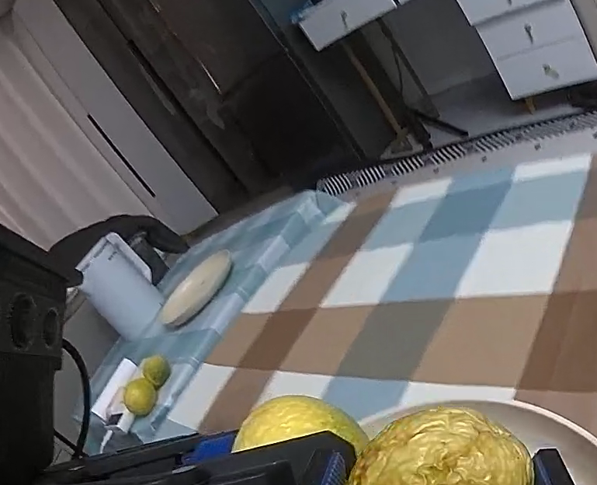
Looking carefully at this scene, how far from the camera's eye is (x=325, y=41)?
1.823 metres

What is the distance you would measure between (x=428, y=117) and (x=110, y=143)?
91.40 inches

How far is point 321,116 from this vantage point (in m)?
2.099

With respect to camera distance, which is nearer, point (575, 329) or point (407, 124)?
point (575, 329)

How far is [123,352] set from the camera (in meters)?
1.111

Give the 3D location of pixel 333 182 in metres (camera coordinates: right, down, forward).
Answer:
(0.162, -0.295, 2.334)

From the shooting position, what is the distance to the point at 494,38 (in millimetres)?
1468

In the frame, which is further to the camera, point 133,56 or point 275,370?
point 133,56

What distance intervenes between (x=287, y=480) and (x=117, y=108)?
3324 millimetres

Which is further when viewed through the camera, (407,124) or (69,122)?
(69,122)

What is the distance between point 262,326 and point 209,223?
113.49 inches

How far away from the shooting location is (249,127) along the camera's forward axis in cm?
245.0

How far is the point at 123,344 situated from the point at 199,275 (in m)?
0.338

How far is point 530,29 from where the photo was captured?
1.368 meters

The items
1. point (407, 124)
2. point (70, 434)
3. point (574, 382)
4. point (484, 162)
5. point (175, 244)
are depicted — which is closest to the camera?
point (574, 382)

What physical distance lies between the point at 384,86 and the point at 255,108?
62.5cm

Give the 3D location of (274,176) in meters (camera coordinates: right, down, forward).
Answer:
(-0.143, -0.364, 2.646)

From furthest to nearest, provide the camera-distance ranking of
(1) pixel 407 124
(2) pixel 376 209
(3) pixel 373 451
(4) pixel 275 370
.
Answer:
(1) pixel 407 124 > (2) pixel 376 209 > (4) pixel 275 370 > (3) pixel 373 451

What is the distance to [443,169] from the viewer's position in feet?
5.514

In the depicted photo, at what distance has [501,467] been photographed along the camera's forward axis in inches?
3.49

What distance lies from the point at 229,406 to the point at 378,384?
0.151 metres

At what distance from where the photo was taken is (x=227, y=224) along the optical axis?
288.7 cm

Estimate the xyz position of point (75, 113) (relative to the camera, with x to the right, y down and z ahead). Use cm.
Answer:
(-169.6, -101.1, 318.8)
